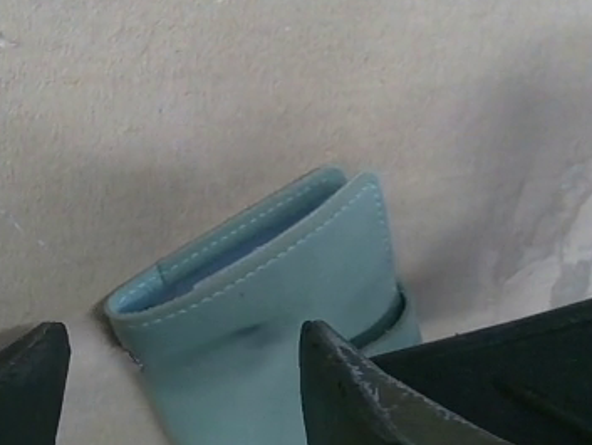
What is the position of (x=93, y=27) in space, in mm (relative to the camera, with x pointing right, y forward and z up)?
(-44, 137, 42)

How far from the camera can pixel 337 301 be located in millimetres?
173

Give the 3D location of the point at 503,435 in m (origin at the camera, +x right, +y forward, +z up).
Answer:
(0.040, 0.132, -0.042)

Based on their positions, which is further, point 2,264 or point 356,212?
point 356,212

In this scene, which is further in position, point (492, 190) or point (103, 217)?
point (492, 190)

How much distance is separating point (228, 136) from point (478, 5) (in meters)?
0.091

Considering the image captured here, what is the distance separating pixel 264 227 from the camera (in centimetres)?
17.4

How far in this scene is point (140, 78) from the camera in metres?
0.146

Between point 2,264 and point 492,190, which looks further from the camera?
point 492,190

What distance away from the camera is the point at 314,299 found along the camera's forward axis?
0.551 feet

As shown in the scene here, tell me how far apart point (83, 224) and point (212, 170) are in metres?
0.035

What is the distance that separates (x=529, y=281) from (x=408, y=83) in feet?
0.346

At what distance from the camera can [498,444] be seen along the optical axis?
0.273 feet

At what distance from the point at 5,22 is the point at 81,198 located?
41mm

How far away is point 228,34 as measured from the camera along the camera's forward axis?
156mm

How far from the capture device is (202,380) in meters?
0.159

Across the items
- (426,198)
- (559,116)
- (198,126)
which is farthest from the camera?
(559,116)

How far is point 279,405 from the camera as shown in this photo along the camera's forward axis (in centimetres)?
17.7

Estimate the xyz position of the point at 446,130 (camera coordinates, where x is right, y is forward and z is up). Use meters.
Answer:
(0.046, 0.209, 0.029)

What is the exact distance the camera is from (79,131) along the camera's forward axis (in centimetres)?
14.1

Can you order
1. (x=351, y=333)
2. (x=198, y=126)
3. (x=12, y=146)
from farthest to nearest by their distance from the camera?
(x=351, y=333), (x=198, y=126), (x=12, y=146)

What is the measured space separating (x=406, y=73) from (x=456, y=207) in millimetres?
52

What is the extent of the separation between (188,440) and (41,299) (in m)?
0.054
